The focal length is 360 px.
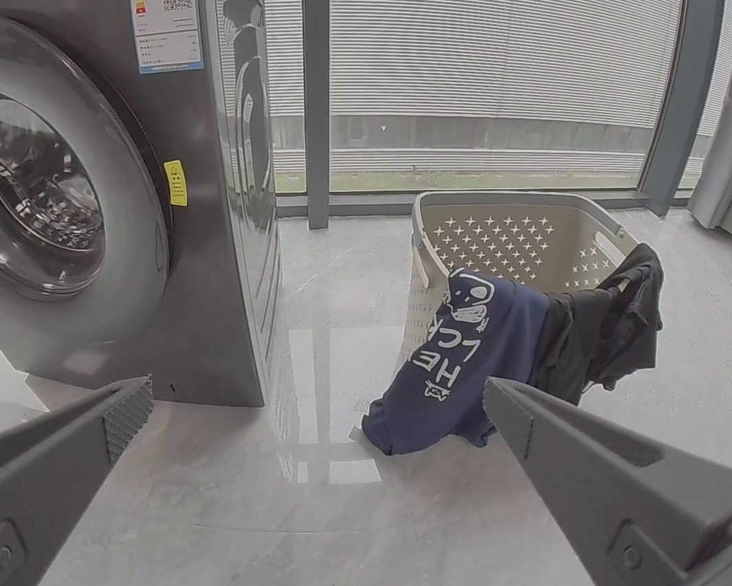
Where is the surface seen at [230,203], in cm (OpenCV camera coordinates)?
(-15.0, -9.6, 37.0)

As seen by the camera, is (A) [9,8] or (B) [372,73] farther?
(B) [372,73]

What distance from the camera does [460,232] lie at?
0.684 metres

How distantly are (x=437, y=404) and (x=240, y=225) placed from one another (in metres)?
0.371

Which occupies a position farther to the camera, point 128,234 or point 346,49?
point 346,49

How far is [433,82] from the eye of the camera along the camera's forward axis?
1017mm

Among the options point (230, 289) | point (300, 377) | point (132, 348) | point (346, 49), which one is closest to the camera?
point (230, 289)

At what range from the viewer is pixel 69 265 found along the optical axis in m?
0.443

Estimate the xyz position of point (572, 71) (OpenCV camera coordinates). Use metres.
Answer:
(0.775, -0.733, 1.042)

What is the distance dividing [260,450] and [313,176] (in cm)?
74.5

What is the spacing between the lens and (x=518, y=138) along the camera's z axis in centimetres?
119.6

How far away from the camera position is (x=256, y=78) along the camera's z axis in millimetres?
467

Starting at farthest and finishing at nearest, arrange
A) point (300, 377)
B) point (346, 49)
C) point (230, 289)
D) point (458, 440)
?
point (346, 49)
point (300, 377)
point (458, 440)
point (230, 289)

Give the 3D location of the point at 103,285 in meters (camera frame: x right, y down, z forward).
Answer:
(-0.334, 0.006, 0.391)

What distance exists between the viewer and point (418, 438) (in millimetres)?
598

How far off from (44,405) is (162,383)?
30.7cm

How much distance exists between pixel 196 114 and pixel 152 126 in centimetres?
5.1

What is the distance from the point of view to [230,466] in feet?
1.930

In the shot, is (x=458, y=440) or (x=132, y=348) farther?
(x=458, y=440)

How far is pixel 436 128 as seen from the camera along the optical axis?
1.126 metres

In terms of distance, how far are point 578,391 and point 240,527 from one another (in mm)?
555

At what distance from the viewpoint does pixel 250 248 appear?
1.624 feet

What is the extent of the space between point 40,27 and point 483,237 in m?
0.762
